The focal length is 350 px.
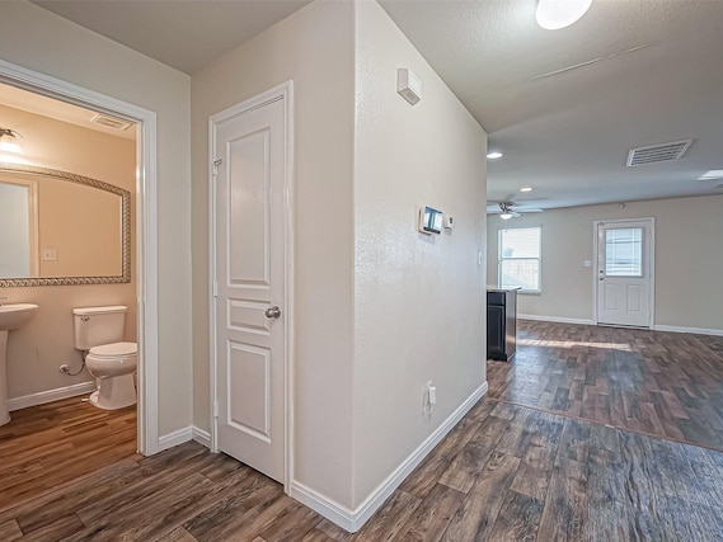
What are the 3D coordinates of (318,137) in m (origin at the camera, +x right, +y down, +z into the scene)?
(-0.20, -0.63, 1.66)

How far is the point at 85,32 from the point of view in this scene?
1.95 meters

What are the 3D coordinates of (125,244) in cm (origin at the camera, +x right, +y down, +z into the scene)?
(-229, -26, 348)

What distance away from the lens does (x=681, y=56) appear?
6.44ft

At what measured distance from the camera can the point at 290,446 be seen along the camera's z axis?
1762 mm

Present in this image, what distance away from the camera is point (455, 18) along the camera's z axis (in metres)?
1.73

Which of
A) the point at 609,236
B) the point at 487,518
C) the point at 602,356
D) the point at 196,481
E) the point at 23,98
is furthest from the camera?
the point at 609,236

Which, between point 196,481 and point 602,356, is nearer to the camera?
point 196,481

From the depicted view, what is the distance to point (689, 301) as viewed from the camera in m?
5.80

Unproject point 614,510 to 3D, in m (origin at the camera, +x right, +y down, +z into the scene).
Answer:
(1.23, 1.16, 1.63)

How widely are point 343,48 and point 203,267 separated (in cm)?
155

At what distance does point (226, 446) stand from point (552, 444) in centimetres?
209

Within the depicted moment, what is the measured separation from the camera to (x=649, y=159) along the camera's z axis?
3791 mm

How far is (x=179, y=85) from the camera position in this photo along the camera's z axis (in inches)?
92.7

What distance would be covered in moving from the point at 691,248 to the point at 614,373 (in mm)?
3841

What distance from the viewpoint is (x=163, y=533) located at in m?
1.54

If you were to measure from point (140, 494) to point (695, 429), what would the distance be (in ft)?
11.8

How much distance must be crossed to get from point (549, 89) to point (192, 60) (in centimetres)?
238

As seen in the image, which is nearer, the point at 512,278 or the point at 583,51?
the point at 583,51

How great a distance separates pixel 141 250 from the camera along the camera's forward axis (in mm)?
2184

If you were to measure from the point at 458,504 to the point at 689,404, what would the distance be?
2631mm

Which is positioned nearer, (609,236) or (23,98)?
(23,98)

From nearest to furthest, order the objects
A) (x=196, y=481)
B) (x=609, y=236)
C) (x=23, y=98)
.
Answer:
(x=196, y=481) < (x=23, y=98) < (x=609, y=236)
